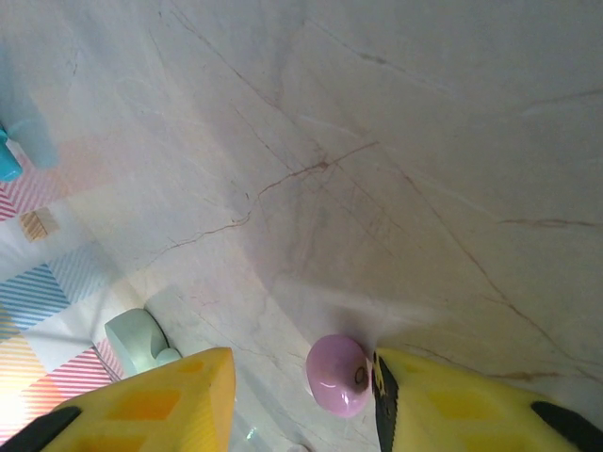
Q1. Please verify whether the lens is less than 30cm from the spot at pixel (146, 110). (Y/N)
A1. Y

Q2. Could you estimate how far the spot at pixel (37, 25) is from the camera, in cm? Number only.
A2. 15.3

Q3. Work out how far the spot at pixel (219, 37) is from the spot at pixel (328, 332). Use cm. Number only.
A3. 7.9

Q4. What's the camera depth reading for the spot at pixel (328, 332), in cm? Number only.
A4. 10.4

